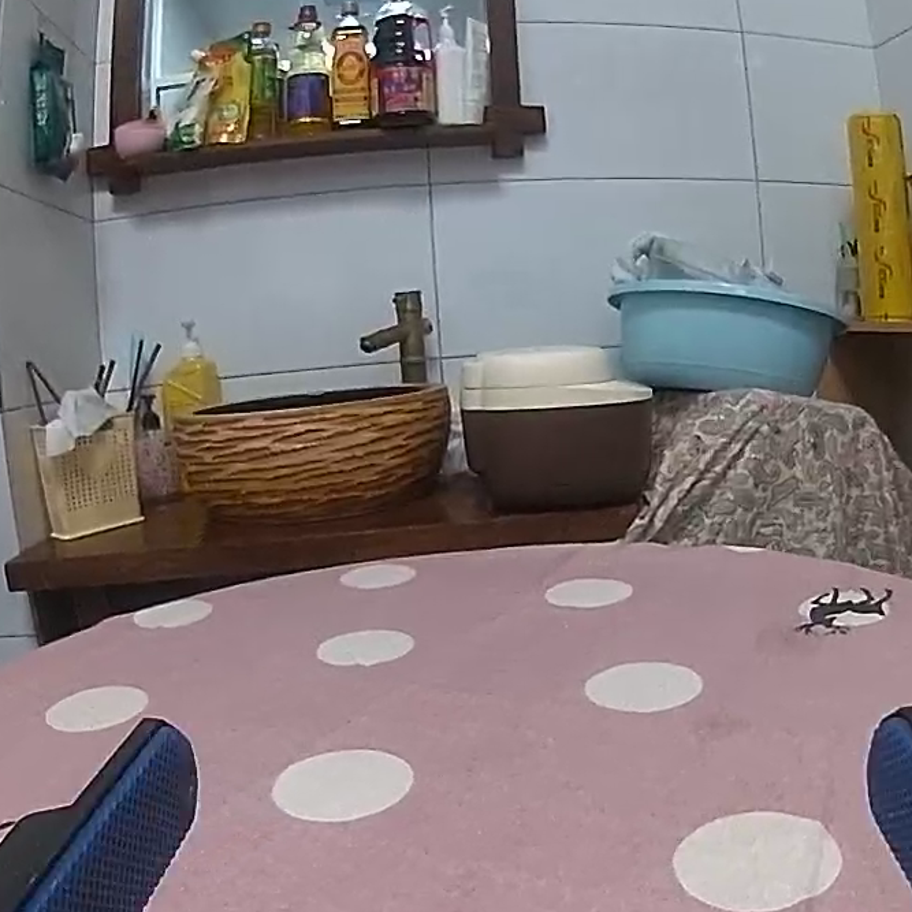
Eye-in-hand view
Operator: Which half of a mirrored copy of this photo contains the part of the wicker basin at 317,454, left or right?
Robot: right
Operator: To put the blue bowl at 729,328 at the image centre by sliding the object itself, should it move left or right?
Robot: left
